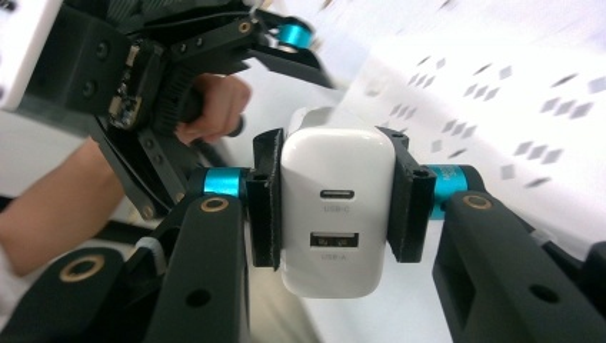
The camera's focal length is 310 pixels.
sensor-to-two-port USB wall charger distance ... 0.09 metres
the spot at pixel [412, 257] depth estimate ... 0.09 metres
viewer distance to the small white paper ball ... No small white paper ball in view
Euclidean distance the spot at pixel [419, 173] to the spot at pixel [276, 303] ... 0.39 metres
